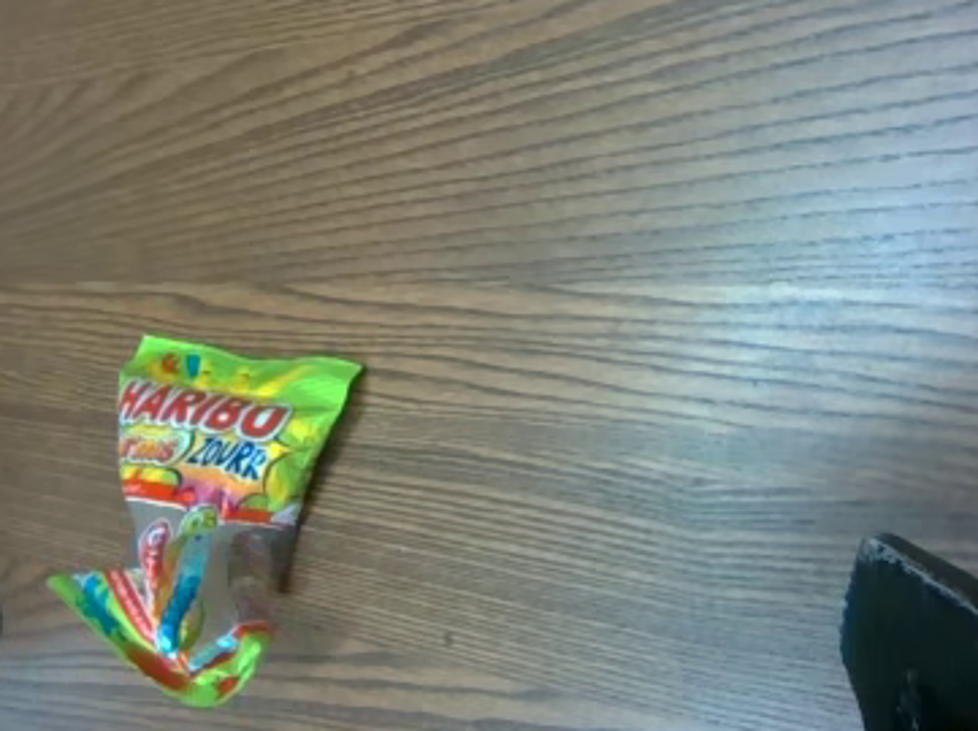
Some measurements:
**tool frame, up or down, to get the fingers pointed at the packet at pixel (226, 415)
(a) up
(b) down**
(b)

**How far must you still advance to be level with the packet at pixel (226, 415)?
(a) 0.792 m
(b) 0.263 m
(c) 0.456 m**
(b)

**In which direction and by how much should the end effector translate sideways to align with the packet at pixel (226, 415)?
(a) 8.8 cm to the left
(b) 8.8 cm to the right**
(a)

